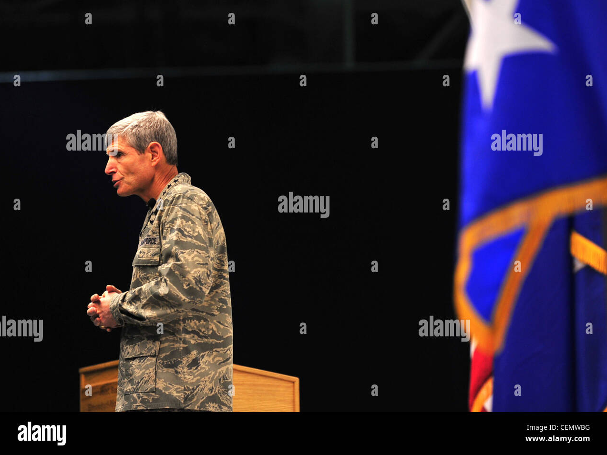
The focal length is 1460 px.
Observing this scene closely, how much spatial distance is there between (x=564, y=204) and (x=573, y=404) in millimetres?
627

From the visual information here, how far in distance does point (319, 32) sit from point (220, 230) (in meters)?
3.90

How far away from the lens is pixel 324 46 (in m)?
8.21

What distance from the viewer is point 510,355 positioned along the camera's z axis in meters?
4.50

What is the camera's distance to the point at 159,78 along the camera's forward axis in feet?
27.2

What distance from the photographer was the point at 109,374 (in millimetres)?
6160

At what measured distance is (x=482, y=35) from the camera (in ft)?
15.7

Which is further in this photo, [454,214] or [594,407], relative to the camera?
[454,214]

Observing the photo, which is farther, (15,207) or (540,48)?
(15,207)

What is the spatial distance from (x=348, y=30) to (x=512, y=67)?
11.8ft

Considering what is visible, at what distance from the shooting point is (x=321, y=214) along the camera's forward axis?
8.34 m

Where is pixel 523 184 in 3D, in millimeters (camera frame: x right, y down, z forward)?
(686, -135, 4566)

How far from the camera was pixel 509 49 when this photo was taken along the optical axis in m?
4.65

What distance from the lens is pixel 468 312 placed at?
4598mm

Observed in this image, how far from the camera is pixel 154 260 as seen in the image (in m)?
4.26

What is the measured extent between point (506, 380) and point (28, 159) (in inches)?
186

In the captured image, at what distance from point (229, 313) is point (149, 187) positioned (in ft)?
1.57

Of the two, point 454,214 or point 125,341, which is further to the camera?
point 454,214

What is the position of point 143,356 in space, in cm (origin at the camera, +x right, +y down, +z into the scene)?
(-46, 37, 419)

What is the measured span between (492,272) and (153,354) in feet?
3.66

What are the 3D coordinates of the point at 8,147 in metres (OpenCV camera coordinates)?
(-1.72, -0.47, 8.56)
